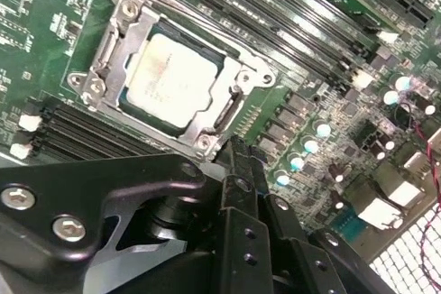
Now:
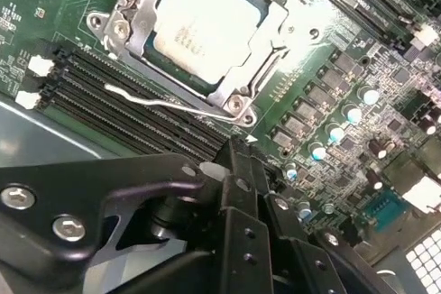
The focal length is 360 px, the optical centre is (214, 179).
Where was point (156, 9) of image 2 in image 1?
[126, 69]
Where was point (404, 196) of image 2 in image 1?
[360, 215]
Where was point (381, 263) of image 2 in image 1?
hidden
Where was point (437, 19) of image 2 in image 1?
[370, 65]
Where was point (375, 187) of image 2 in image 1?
[337, 206]
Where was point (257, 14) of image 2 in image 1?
[214, 67]
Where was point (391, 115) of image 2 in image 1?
[346, 143]
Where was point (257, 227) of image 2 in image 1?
on the gripper
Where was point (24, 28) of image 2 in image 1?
[14, 89]
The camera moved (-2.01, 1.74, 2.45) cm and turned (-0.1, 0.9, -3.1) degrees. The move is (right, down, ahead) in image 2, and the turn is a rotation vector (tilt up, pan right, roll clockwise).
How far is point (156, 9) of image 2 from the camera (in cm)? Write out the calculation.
Same point in image 1: (126, 69)
Lens distortion: small
Corrected for the turn = (126, 69) rotated by (0.1, -0.9, 3.1) degrees = (126, 63)
Shift in y = 63 - 9 = 54 px
Pixels from centre = 63 - 179 = -116 px
Depth = (focal length · move down - pixels from centre · move ahead) / shift = (360 · 1.74 - (-116) · 2.45) / 54 = (626.4 - (-284.2)) / 54 = 910.6 / 54 = 16.9 cm
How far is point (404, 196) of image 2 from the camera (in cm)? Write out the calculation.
Same point in image 1: (360, 215)
Lens distortion: small
Corrected for the turn = (360, 215) rotated by (0.1, -0.9, 3.1) degrees = (351, 222)
Shift in x = 351 - 404 = -53 px
Pixels from centre = 351 - 214 = 137 px
Depth = (focal length · move right - pixels from centre · move ahead) / shift = (360 · (-2.01) - 137 · 2.45) / (-53) = (-723.6 - 335.65) / (-53) = -1059.25 / (-53) = 20.0 cm
